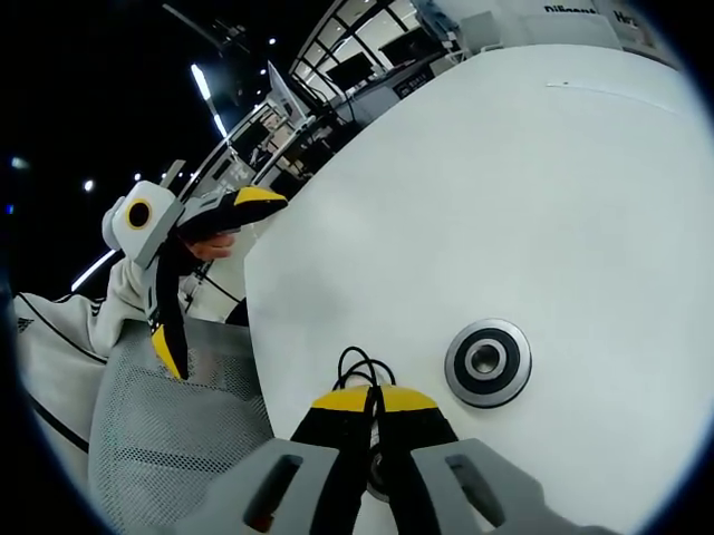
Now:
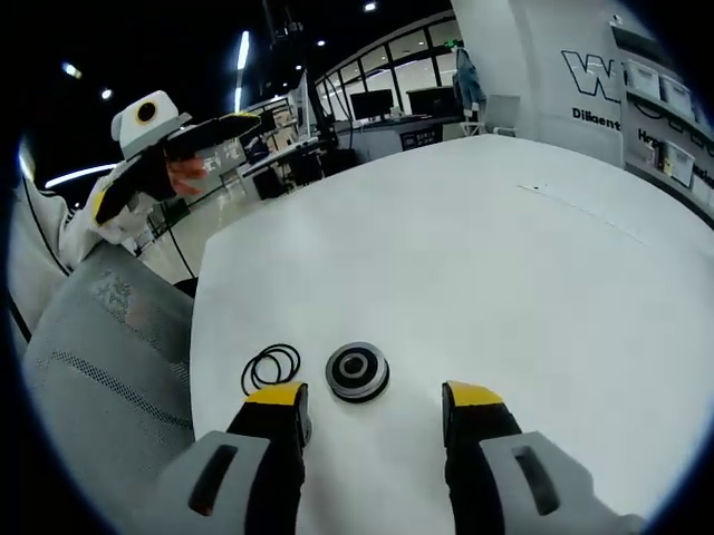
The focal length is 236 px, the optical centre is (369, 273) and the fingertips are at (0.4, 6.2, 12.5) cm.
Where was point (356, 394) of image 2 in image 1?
[498, 399]
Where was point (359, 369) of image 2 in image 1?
[496, 364]
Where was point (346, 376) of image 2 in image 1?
[479, 378]
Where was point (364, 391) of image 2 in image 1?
[509, 394]
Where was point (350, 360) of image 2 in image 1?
[478, 352]
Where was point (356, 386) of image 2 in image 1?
[496, 389]
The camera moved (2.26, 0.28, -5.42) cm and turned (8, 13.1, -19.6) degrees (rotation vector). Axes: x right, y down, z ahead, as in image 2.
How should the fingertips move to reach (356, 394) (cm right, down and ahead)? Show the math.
In image 1: (498, 399)
Lens distortion: too large to triangulate
Estimated depth ≈ 13.1 cm
Right of the camera ≈ -0.8 cm
Down from the camera ≈ 7.4 cm
Offset = (right, down, depth) - fingertips = (-0.8, 7.4, 13.1) - (0.4, 6.2, 12.5) = (-1.2, 1.2, 0.6) cm
Is that point where the fingertips would close? maybe
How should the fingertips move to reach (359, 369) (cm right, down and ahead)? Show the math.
In image 1: (496, 364)
Lens distortion: too large to triangulate
Estimated depth ≈ 14.2 cm
Right of the camera ≈ -0.6 cm
Down from the camera ≈ 6.1 cm
Offset = (right, down, depth) - fingertips = (-0.6, 6.1, 14.2) - (0.4, 6.2, 12.5) = (-1.0, -0.1, 1.7) cm
Is that point where the fingertips would close? no
